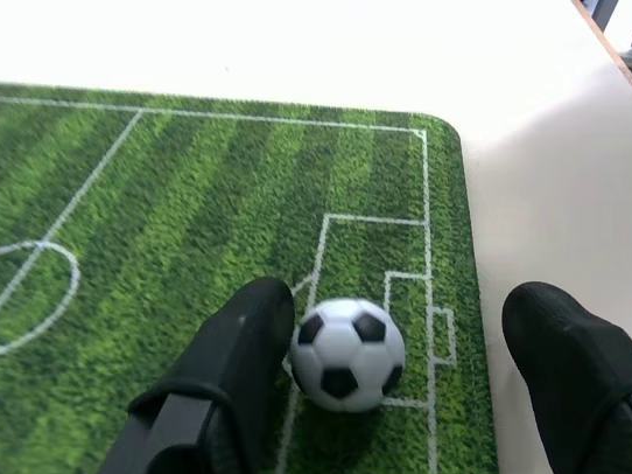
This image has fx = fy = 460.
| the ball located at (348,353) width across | 0.024 metres |
